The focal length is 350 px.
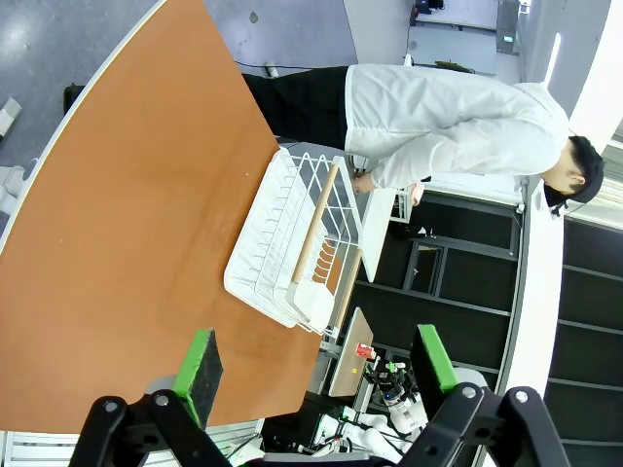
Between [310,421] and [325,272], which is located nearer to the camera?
[325,272]

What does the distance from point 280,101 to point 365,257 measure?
2.668 ft

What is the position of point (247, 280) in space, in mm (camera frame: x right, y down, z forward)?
(-126, 83, 689)

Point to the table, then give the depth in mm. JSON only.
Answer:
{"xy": [128, 215], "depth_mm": 390}

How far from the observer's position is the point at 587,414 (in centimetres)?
346.3

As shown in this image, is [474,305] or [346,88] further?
[474,305]

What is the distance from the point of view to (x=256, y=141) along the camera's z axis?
638 millimetres

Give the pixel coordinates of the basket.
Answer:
(293, 253)

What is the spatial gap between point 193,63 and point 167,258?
0.28 m

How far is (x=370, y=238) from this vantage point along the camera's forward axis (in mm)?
1577

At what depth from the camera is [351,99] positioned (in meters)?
0.94

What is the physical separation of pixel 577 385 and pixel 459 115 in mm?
5070

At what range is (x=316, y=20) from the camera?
2565 millimetres

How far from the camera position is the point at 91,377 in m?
0.36

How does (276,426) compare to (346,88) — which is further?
(276,426)

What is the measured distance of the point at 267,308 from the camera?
79.4 cm

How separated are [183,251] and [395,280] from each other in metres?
5.19

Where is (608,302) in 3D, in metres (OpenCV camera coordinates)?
(4.515, 0.963, 3.908)

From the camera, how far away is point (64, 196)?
0.981 feet
